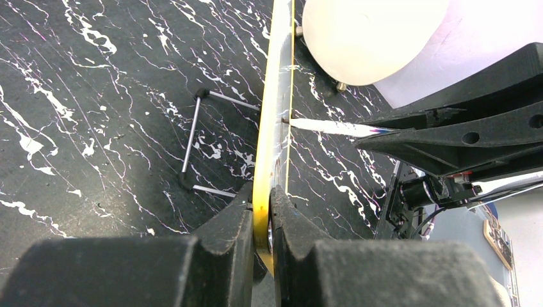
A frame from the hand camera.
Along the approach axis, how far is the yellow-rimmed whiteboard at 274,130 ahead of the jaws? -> about 0.010 m
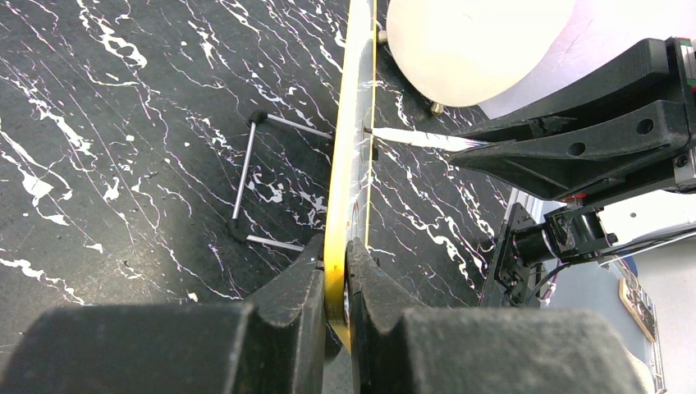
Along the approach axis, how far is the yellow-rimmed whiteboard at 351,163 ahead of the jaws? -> about 0.011 m
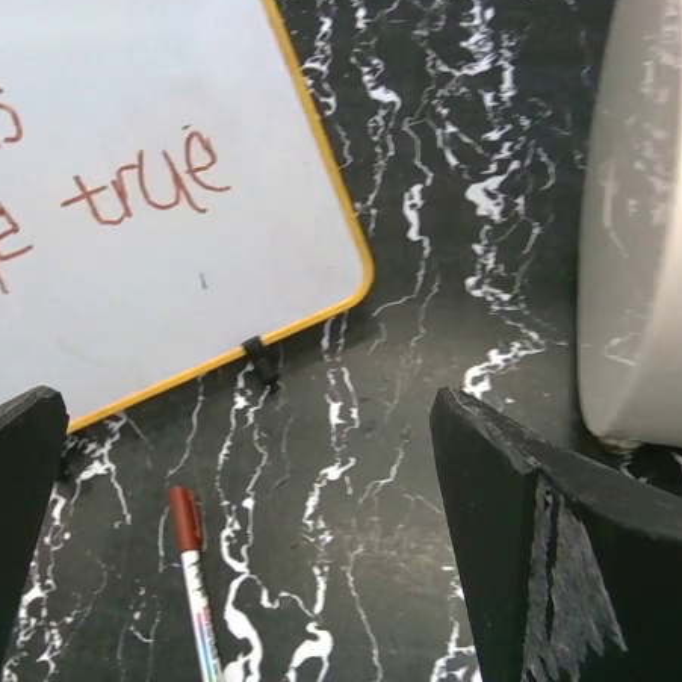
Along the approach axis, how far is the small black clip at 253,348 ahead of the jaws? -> about 0.179 m
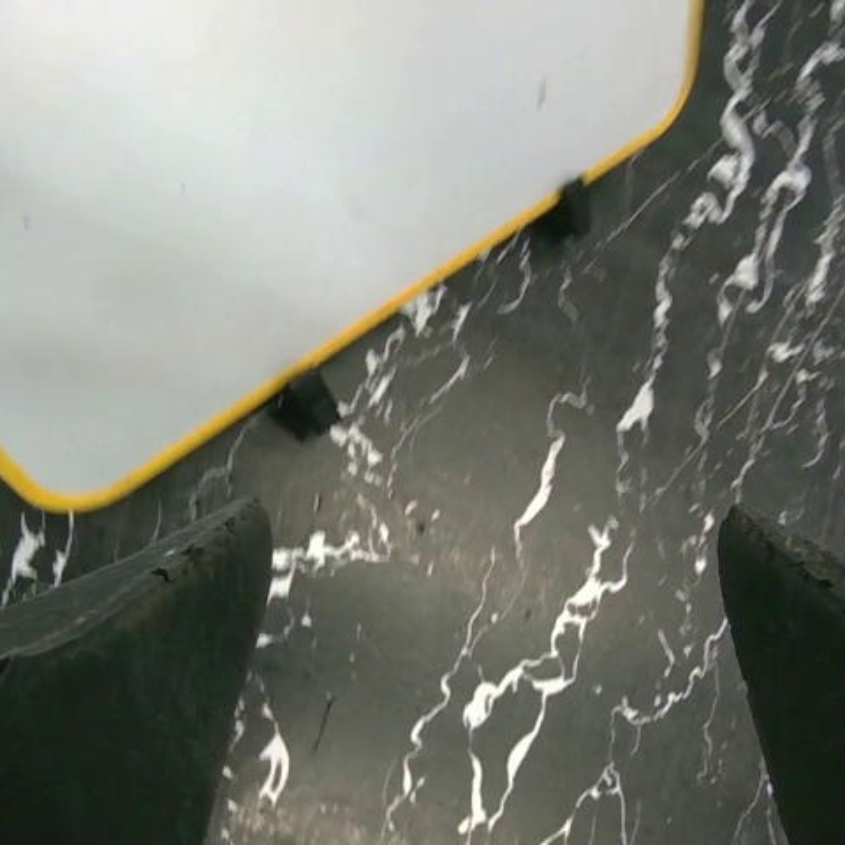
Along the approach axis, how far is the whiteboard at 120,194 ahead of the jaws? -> about 0.111 m
